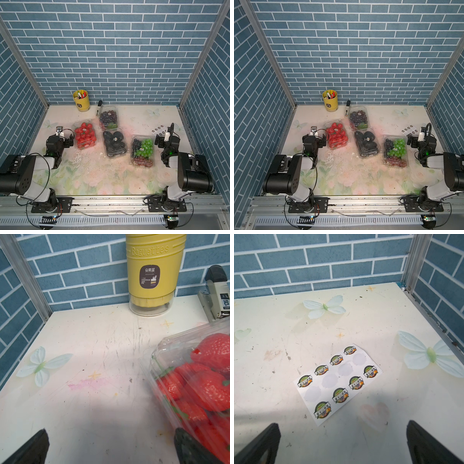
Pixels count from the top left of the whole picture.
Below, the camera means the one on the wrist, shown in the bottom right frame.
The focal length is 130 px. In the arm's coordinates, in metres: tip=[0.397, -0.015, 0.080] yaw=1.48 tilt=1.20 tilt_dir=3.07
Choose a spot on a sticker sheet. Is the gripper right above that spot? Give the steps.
Sticker sheet: pixel (338, 383)
Where the gripper would land: (343, 445)
Error right in the picture ≈ -0.006 m
Error up in the picture ≈ 0.073 m
Picture right, in the arm's axes = (cos(yaw), sin(yaw)) = (cos(1.48), sin(1.48)) = (0.091, 0.996)
Picture up, in the arm's axes = (-sin(yaw), cos(yaw)) = (-0.996, 0.091)
Move = error right × picture right + error up × picture up = -0.006 × (0.091, 0.996) + 0.073 × (-0.996, 0.091) = (-0.073, 0.001) m
Target = tip + move = (0.397, -0.015) + (-0.073, 0.001) = (0.324, -0.014) m
Distance to move = √((-0.073)² + 0.001²) = 0.073 m
Lined up (within 0.02 m)? 0.073 ≥ 0.02, so no
